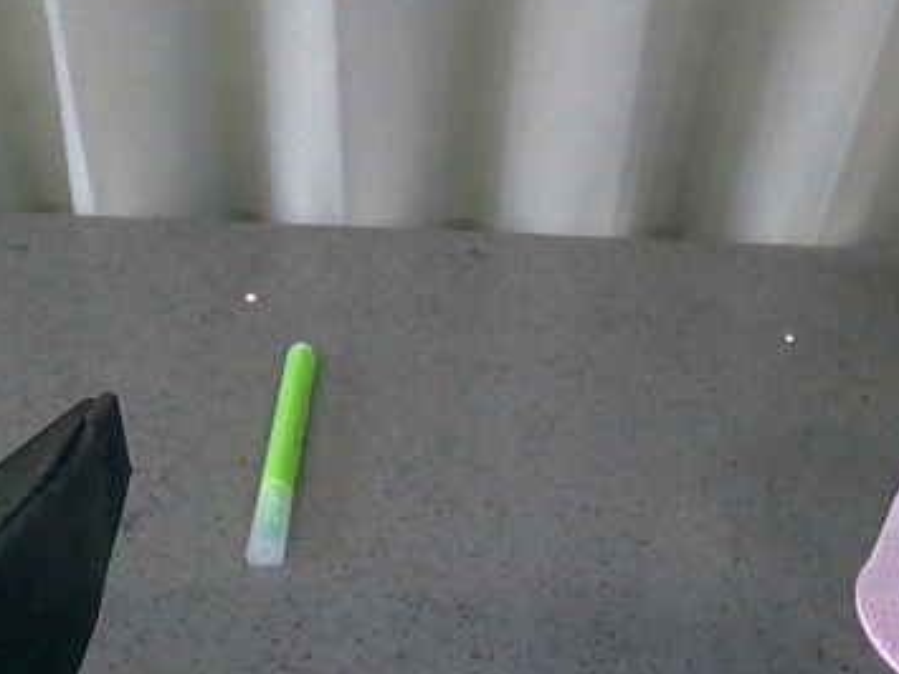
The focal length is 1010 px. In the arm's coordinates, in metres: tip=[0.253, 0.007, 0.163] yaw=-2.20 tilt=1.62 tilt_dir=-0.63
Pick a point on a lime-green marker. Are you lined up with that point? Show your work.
Lime-green marker: at (267, 540)
Spot straight below the gripper: below the image
Offset right in the image ~ -0.072 m
Offset up in the image ~ 0.243 m
Image right, in the arm's axes = (cos(yaw), sin(yaw)) = (cos(-2.20), sin(-2.20)) = (-0.589, -0.808)
Image up, in the arm's axes = (-sin(yaw), cos(yaw)) = (0.808, -0.589)
Move = offset right * image right + offset up * image up = -0.072 * (-0.589, -0.808) + 0.243 * (0.808, -0.589) = (0.239, -0.085) m
Target = tip + move = (0.253, 0.007) + (0.239, -0.085) = (0.492, -0.078) m
Length of the move = sqrt(0.239**2 + (-0.085)**2) = 0.254 m
Lined up (within 0.02 m)? 0.254 >= 0.02, so no
